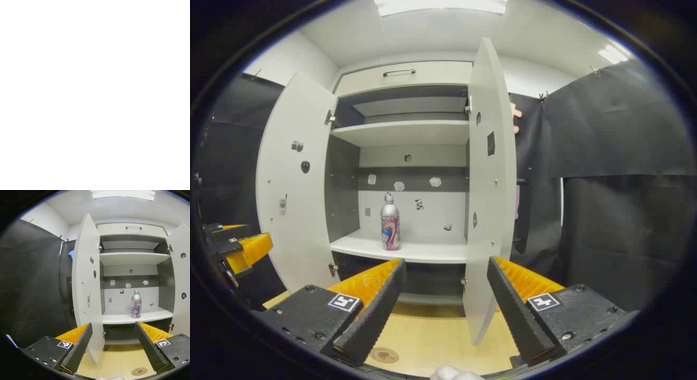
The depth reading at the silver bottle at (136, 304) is 43.2 centimetres.
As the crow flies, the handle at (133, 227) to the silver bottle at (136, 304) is 55.6 centimetres.
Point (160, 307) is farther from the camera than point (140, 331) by 41.8 centimetres.
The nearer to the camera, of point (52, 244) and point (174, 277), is point (174, 277).
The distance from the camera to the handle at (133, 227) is 38.1 centimetres.
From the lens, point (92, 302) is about 30.7 centimetres away.
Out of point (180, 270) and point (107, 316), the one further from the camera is point (107, 316).
